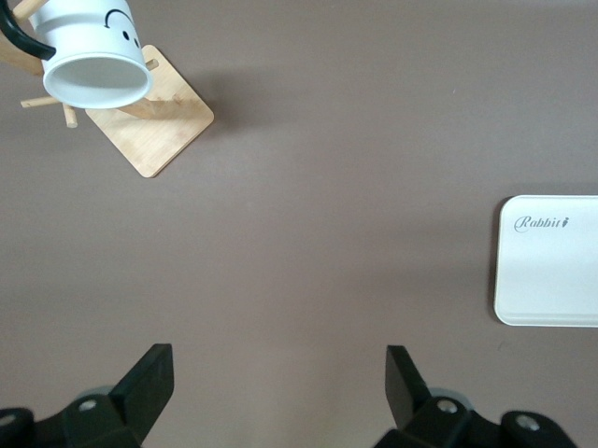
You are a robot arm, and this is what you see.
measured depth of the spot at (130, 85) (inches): 14.9
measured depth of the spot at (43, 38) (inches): 12.5
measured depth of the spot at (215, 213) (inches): 24.4
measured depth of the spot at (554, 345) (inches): 24.5
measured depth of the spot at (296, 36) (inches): 23.0
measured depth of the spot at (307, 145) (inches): 23.7
